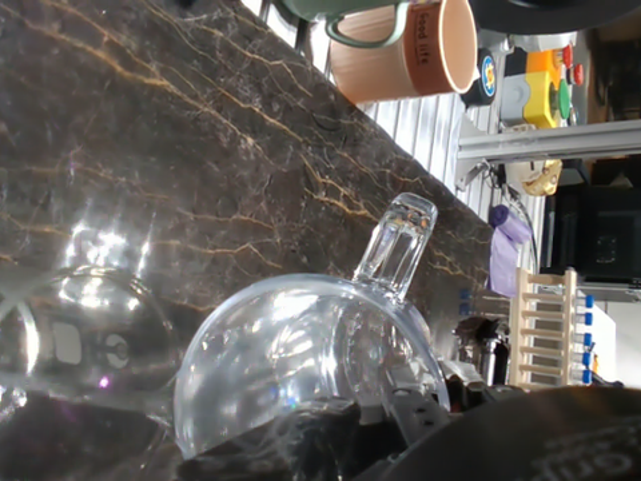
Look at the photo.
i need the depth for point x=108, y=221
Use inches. 13.4 inches
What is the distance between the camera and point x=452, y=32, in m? 0.506 metres
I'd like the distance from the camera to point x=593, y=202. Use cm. 313.5 centimetres
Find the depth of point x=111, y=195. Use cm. 34.2 centimetres
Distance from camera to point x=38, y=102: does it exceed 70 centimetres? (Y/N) N
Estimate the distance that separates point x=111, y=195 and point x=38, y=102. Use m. 0.062 metres
